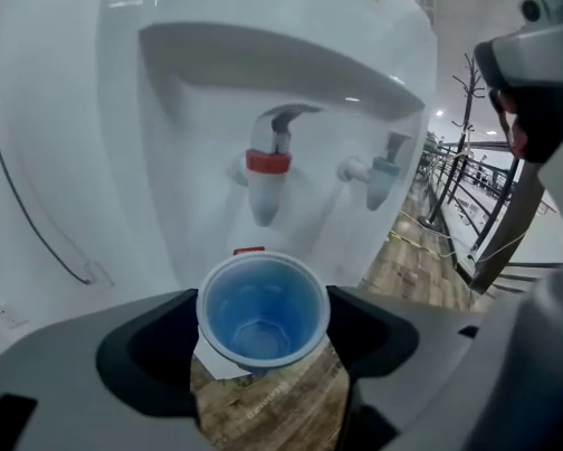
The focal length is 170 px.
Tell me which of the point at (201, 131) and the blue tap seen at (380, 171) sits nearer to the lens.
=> point at (201, 131)
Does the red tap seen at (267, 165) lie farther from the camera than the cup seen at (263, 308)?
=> No.
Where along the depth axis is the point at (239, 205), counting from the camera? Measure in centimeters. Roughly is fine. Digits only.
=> 14
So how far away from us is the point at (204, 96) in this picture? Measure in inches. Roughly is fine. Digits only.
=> 3
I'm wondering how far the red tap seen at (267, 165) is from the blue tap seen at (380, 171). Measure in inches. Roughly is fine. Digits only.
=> 4
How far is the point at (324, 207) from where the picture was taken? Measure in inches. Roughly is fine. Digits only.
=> 7
